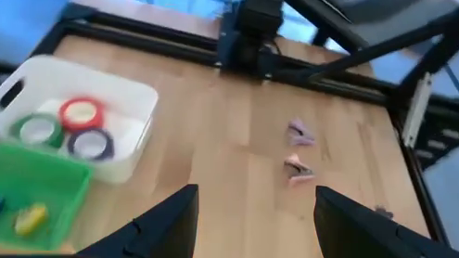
Which of the gripper's sides, left or right, faces the green tape roll from the wrist camera's view?
left
Which side edge of the image, right or left, would the green basket seen at column 5, row 170 reach if pushed sideways along the longest route out?
right
